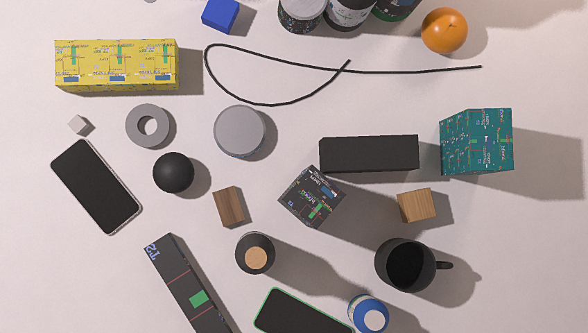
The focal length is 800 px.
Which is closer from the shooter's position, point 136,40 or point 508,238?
point 136,40

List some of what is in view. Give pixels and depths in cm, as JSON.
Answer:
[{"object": "box", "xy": [476, 142], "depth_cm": 116.2}, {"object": "bottle", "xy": [254, 252], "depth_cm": 108.1}, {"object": "block", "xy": [78, 124], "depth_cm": 128.2}]

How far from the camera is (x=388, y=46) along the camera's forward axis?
4.402 ft

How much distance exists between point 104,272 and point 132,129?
23.7 cm

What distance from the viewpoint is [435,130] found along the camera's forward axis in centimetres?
133.9

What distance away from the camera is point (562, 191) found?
1.346 meters

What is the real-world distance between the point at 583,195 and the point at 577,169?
0.149 ft

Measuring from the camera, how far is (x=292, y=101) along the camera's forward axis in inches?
52.08

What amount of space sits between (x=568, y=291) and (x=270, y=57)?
63.4 centimetres

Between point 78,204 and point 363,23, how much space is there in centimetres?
55.8

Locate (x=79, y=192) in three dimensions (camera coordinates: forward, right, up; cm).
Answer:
(129.1, -34.7, -4.2)

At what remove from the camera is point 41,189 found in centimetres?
129.6

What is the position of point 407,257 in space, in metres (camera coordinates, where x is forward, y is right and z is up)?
(1.321, 0.188, -0.150)

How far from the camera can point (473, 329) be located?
52.18 inches

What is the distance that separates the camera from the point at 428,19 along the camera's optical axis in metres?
1.293

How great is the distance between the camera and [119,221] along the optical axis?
129.3 centimetres
